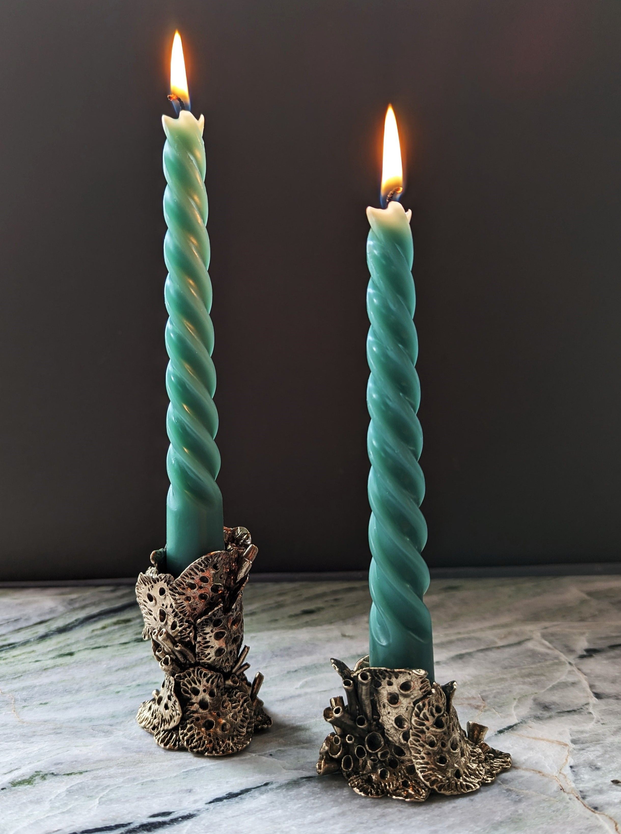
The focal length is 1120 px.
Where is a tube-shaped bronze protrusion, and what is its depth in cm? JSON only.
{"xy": [365, 694], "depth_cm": 42.9}
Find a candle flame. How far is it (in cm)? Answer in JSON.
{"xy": [391, 160], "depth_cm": 44.0}
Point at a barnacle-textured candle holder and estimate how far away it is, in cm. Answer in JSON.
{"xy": [201, 652], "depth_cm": 46.5}
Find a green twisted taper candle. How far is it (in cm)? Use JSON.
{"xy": [396, 449], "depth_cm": 43.2}
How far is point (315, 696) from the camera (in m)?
0.512
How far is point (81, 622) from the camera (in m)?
0.614
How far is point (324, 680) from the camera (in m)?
0.529
